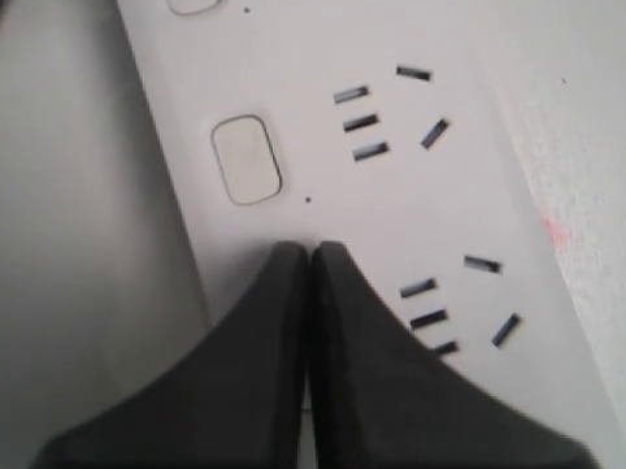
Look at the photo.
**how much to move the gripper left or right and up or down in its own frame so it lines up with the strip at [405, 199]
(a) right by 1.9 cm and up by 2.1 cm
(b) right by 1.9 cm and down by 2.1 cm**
a

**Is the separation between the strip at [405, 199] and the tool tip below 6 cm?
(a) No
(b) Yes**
b

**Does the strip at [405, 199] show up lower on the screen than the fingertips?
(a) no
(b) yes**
a

